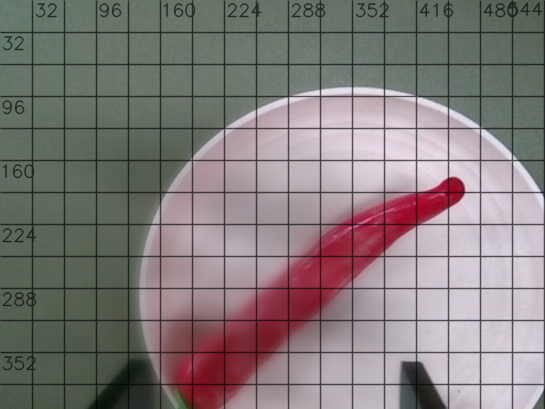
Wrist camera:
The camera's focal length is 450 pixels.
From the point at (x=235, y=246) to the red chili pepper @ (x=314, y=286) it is 4.6 cm.
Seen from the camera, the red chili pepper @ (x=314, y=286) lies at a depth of 20.4 cm.
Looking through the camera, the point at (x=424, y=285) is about 21.9 cm away.
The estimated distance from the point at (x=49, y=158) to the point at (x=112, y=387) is 14.7 cm.
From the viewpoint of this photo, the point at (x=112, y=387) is 13.4 cm away.
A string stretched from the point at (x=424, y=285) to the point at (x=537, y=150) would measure 8.6 cm.
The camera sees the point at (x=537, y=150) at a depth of 21.1 cm.
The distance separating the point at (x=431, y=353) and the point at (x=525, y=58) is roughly 15.2 cm.
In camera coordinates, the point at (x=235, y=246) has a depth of 22.6 cm.
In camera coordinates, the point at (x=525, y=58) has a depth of 20.7 cm.
